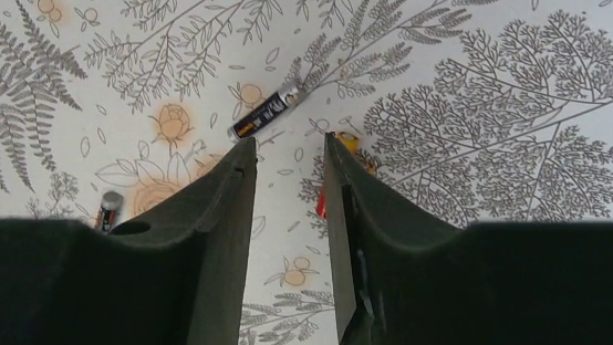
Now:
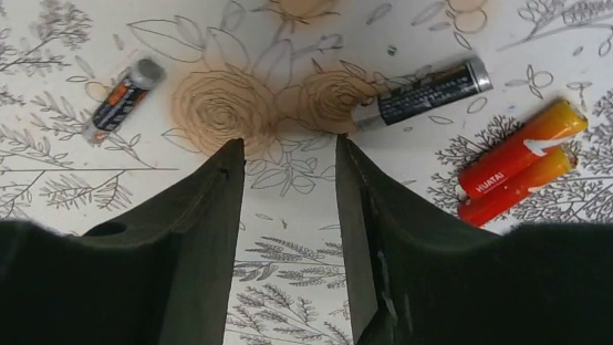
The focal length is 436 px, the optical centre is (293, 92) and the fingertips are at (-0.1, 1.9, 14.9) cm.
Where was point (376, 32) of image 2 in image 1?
[218, 130]
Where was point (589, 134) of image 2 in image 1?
[376, 148]
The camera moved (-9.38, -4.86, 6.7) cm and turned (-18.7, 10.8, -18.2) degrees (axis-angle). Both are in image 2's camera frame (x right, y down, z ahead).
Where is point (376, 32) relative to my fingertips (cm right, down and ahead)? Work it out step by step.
In image 1: (218, 130)
Lens distortion: small
Corrected for the turn = (218, 130) rotated by (18.7, -10.8, 18.2) degrees = (141, -56)
Disparity in x = 141 - 376 = -235 px
Pixels from centre = 141 - 293 = -152 px
Depth = (focal length · move right - pixels from centre · move ahead) / disparity = (436 · (-9.38) - (-152) · 6.7) / (-235) = (-4089.68 - (-1018.4)) / (-235) = -3071.28 / (-235) = 13.1 cm
Right of the camera = (x - centre x) · depth / focal length = (376 - 293) · 13.1 / 436 = 2.5 cm
Down from the camera = (y - centre y) · depth / focal length = (32 - 92) · 13.1 / 436 = -1.8 cm
From the fingertips = (right, down, depth) - fingertips = (2.5, -1.8, 13.1) - (-0.1, 1.9, 14.9) = (2.6, -3.7, -1.8) cm
Would the fingertips close on that exact spot? no
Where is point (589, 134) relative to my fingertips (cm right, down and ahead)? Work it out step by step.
In image 1: (376, 148)
Lens distortion: small
Corrected for the turn = (376, 148) rotated by (18.7, -10.8, 18.2) degrees = (295, 17)
Disparity in x = 295 - 589 = -294 px
Pixels from centre = 295 - 293 = 2 px
Depth = (focal length · move right - pixels from centre · move ahead) / disparity = (436 · (-9.38) - 2 · 6.7) / (-294) = (-4089.68 - 13.4) / (-294) = -4103.08 / (-294) = 14.0 cm
Right of the camera = (x - centre x) · depth / focal length = (589 - 293) · 14.0 / 436 = 9.5 cm
Down from the camera = (y - centre y) · depth / focal length = (134 - 92) · 14.0 / 436 = 1.3 cm
From the fingertips = (right, down, depth) - fingertips = (9.5, 1.3, 14.0) - (-0.1, 1.9, 14.9) = (9.6, -0.6, -0.9) cm
Would the fingertips close on that exact spot? no
